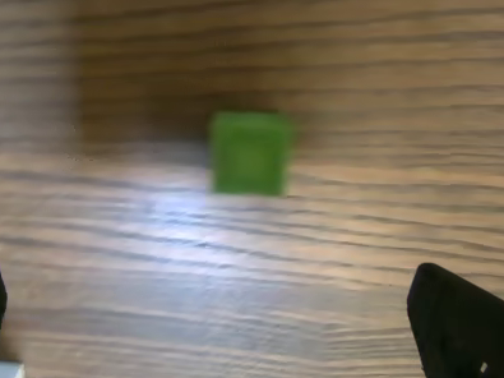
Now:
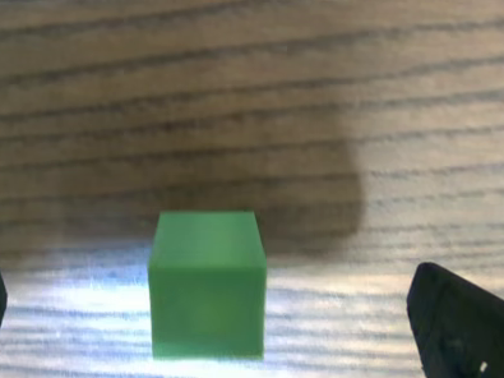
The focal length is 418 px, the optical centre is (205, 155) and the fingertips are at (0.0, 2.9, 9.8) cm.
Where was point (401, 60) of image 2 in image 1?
[384, 10]
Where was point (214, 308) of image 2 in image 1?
[255, 158]
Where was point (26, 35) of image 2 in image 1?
out of view
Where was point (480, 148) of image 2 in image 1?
[438, 75]
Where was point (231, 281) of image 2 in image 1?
[267, 138]
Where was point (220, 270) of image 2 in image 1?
[260, 130]
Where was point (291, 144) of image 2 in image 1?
[307, 66]
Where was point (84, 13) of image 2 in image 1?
out of view
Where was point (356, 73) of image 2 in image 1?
[354, 18]
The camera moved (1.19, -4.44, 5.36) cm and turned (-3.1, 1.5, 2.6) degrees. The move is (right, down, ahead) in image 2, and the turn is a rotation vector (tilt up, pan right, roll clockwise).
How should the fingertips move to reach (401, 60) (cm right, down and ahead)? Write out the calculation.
Match in image 1: (384, 10)
Lens distortion: small
Corrected for the turn = (384, 10) rotated by (3.1, -1.5, -2.6) degrees = (367, -22)
Shift in y = -22 − 60 = -82 px
Pixels from centre = -22 − 155 = -177 px
Depth = (focal length × move down − pixels from centre × move ahead) ÷ shift = (418 × (-4.44) − (-177) × 5.36) ÷ (-82) = (-1855.92 − (-948.72)) ÷ (-82) = -907.2 ÷ (-82) = 11.1 cm
Right of the camera = (x − centre x) × depth ÷ focal length = (401 − 205) × 11.1 ÷ 418 = 5.2 cm
Down from the camera = (y − centre y) × depth ÷ focal length = (60 − 155) × 11.1 ÷ 418 = -2.5 cm
From the fingertips = (right, down, depth) − fingertips = (5.2, -2.5, 11.1) − (0.0, 2.9, 9.8) = (5.2, -5.4, 1.3) cm
Would the fingertips close on that exact spot? no
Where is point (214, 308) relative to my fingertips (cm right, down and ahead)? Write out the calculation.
Match in image 1: (255, 158)
Lens distortion: small
Corrected for the turn = (255, 158) rotated by (3.1, -1.5, -2.6) degrees = (244, 133)
Shift in y = 133 − 308 = -175 px
Pixels from centre = 133 − 155 = -22 px
Depth = (focal length × move down − pixels from centre × move ahead) ÷ shift = (418 × (-4.44) − (-22) × 5.36) ÷ (-175) = (-1855.92 − (-117.92)) ÷ (-175) = -1738 ÷ (-175) = 9.9 cm
Right of the camera = (x − centre x) × depth ÷ focal length = (214 − 205) × 9.9 ÷ 418 = 0.2 cm
Down from the camera = (y − centre y) × depth ÷ focal length = (308 − 155) × 9.9 ÷ 418 = 3.6 cm
From the fingertips = (right, down, depth) − fingertips = (0.2, 3.6, 9.9) − (0.0, 2.9, 9.8) = (0.2, 0.7, 0.1) cm
Would the fingertips close on that exact spot? yes
